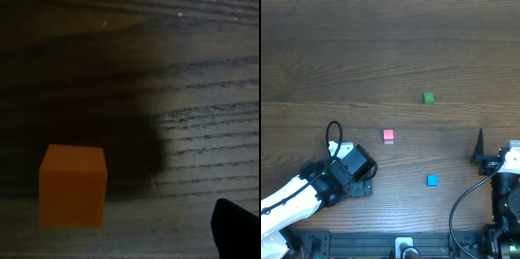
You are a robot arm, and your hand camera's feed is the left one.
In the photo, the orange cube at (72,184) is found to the left of the gripper.
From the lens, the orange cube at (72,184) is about 9.4 cm away.
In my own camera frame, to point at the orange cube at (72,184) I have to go up.
